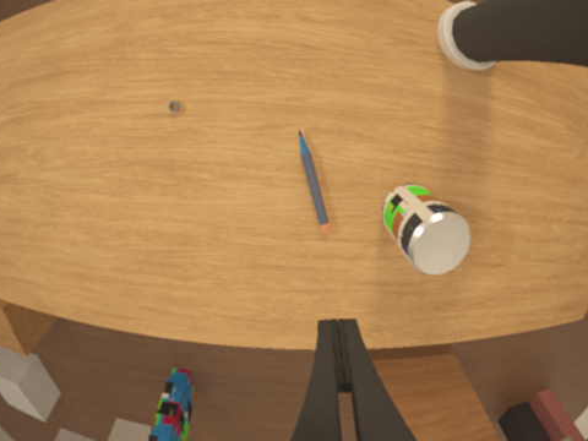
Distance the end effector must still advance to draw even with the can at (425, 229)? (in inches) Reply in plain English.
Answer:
Only counting the approach direction, the can at (425, 229) is forward of the fingertip plane by 6.4 in.
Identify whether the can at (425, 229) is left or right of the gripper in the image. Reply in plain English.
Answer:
Relative to the end effector, the can at (425, 229) falls on the right.
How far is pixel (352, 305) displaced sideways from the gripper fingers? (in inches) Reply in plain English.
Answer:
The left/right displacement of pixel (352, 305) relative to the tool tip is 2.1 in right.
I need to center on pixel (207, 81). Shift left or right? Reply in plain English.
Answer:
With respect to the fingers, pixel (207, 81) is located on the left.
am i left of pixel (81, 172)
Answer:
no
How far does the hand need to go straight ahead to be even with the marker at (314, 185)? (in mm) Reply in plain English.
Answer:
The approach-axis offset between the TCP and the marker at (314, 185) is 254 mm.
